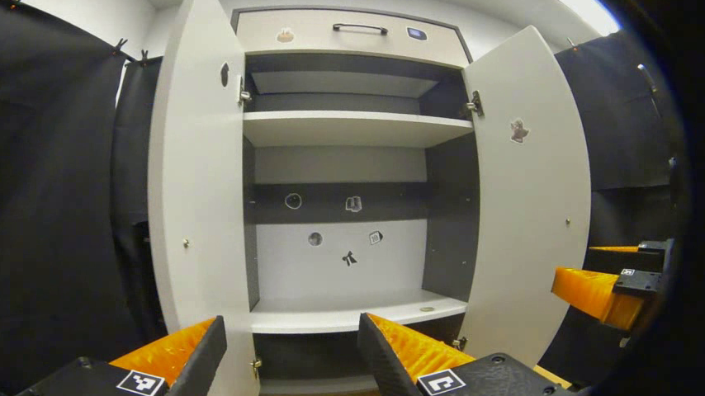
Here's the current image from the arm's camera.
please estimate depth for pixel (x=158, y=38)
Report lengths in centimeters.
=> 99.0 cm
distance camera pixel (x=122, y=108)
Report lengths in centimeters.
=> 64.8 cm
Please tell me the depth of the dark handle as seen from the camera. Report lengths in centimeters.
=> 38.8 cm
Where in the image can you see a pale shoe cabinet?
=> (x=350, y=153)
